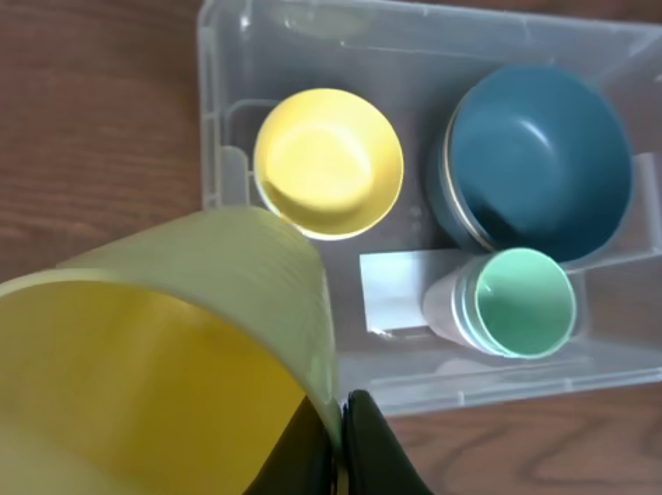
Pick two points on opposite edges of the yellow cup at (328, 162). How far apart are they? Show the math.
True span ≈ 11.9 cm
Edge pixels: (267, 119), (391, 206)
Span in the image = √((391 - 267)² + (206 - 119)²) = 151 px
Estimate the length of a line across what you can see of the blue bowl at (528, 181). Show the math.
True span ≈ 16.7 cm
Edge pixels: (435, 150), (631, 173)
Span in the image = √((631 - 435)² + (173 - 150)²) = 197 px
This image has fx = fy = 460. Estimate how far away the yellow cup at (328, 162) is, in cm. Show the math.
Distance from the camera = focal length · true span / span in the image = 460 · 11.9 / 151 = 36.3 cm
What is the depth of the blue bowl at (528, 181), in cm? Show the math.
Distance from the camera = focal length · true span / span in the image = 460 · 16.7 / 197 = 39.0 cm
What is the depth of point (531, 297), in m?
0.349
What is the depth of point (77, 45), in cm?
39.2
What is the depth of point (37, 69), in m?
0.383
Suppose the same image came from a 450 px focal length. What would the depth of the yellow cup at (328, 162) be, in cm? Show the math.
Distance from the camera = focal length · true span / span in the image = 450 · 11.9 / 151 = 35.5 cm
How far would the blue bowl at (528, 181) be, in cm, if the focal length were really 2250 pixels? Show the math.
Distance from the camera = focal length · true span / span in the image = 2250 · 16.7 / 197 = 190.7 cm
